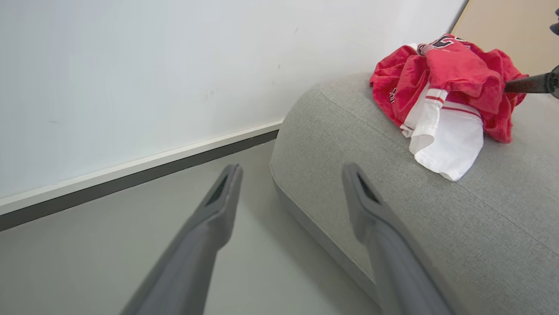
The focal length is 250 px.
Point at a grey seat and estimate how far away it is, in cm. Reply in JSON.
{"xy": [506, 226], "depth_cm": 28.8}
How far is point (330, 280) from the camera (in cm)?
50.2
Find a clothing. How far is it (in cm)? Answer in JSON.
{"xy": [438, 85], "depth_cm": 30.3}
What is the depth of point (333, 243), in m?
0.462
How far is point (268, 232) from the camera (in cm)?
55.5
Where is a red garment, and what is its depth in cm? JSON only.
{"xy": [465, 73], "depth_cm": 30.9}
